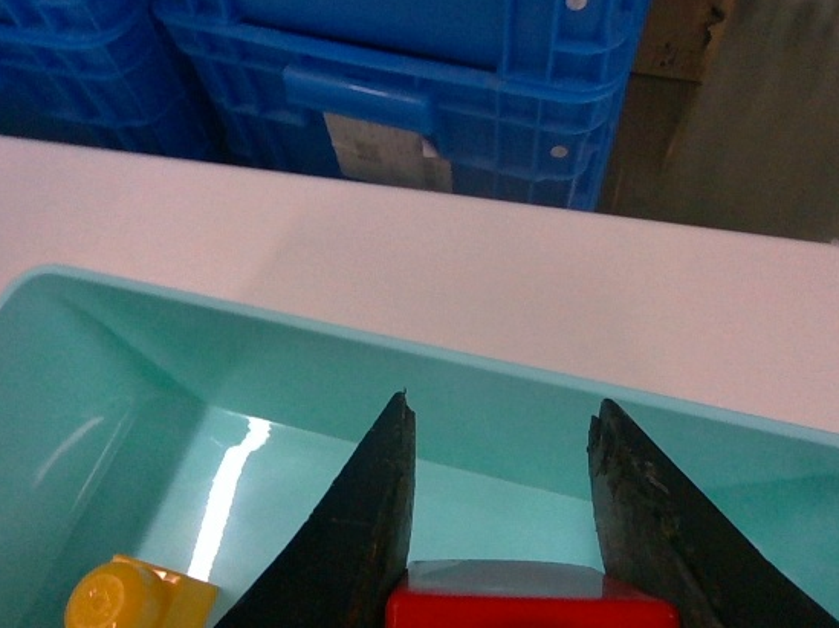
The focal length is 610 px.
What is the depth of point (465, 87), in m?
0.369
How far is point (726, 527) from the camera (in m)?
0.072
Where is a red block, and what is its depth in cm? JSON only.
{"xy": [535, 605], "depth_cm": 6.7}
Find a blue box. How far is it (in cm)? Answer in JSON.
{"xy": [407, 347], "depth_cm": 19.8}
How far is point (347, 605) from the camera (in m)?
0.060
